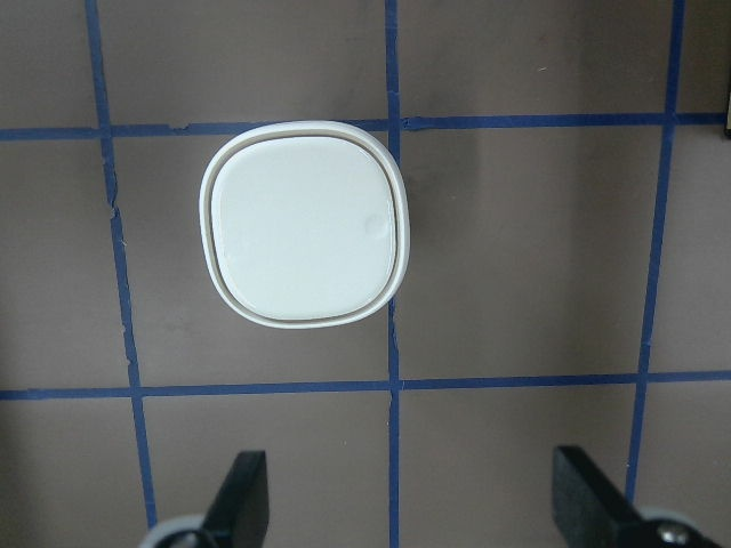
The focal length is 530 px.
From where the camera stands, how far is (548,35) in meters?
0.437

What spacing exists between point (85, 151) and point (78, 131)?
17 mm

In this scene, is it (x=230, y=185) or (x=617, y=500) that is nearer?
(x=617, y=500)

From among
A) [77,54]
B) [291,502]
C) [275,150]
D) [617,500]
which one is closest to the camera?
[617,500]

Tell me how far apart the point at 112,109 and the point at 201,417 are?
29.0 cm

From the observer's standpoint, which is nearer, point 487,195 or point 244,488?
point 244,488

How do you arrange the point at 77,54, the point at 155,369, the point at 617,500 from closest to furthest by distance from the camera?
the point at 617,500
the point at 77,54
the point at 155,369

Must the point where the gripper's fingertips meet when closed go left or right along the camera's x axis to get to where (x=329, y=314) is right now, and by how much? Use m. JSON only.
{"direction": "left", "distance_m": 0.039}

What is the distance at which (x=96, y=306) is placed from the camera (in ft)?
1.571

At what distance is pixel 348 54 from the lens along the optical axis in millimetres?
437

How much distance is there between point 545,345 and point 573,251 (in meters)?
0.092

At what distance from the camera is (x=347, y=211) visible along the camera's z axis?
32.8 centimetres

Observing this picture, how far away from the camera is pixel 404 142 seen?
0.454 m

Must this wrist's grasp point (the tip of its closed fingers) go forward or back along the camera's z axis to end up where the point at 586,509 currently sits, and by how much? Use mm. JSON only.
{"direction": "back", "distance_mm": 34}

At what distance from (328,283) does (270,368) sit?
19.2 centimetres

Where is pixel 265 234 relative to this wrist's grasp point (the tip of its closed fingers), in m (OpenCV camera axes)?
(-0.077, -0.082, 0.170)

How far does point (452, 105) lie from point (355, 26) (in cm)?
10.3

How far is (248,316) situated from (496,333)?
251mm

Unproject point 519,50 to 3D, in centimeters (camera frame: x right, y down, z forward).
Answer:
(12.2, -18.3, 44.0)

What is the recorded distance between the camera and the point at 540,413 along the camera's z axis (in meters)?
0.514

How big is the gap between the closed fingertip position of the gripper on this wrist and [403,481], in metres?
0.399

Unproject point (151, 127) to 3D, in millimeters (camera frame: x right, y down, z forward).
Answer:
(-187, -121, 446)

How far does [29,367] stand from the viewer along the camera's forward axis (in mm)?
491

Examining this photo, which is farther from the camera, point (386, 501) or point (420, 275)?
point (386, 501)

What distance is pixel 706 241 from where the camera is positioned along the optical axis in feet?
1.573

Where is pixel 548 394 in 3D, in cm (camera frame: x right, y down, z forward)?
(17.0, 12.0, 51.0)

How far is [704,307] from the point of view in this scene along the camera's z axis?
1.620 feet
